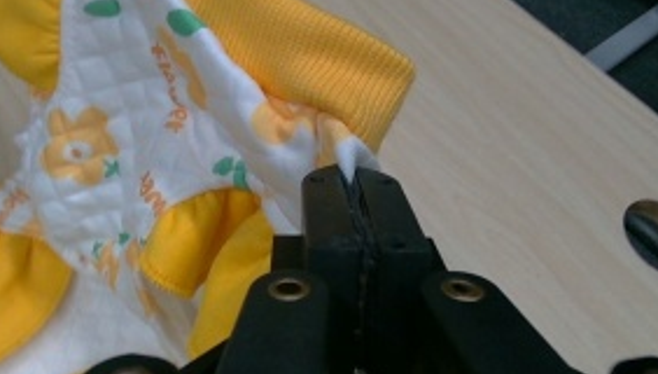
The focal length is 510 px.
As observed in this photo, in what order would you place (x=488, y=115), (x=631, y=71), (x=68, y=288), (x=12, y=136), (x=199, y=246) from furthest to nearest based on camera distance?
1. (x=631, y=71)
2. (x=488, y=115)
3. (x=12, y=136)
4. (x=68, y=288)
5. (x=199, y=246)

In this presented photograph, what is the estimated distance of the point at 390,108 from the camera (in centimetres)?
10.0

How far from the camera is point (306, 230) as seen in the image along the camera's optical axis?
7.9 cm

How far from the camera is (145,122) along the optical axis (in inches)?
6.14

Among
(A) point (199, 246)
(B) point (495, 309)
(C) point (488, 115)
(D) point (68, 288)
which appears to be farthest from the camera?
(C) point (488, 115)

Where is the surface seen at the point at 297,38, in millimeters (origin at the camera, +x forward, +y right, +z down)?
(97, -6, -29)

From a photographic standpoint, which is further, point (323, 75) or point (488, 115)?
point (488, 115)

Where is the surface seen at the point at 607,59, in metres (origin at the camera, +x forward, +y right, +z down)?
(1.376, 0.739, -0.339)

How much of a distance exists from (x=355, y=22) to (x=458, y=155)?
0.399 ft

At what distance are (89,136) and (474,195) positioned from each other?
0.217m

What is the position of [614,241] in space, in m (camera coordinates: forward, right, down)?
(0.309, 0.169, 0.032)

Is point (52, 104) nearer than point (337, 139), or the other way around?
point (337, 139)

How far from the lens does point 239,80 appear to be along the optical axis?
10.5 cm

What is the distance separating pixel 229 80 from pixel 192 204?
3.6cm

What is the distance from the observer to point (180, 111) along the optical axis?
14.0cm

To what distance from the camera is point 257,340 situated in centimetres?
6.0

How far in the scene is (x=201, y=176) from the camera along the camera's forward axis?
0.130 meters

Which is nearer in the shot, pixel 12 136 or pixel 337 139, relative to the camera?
pixel 337 139

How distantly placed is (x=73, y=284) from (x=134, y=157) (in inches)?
4.51

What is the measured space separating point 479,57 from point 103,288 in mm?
286

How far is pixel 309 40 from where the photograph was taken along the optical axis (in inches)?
3.73

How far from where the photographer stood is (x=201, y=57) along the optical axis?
0.109m

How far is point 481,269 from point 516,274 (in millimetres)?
20
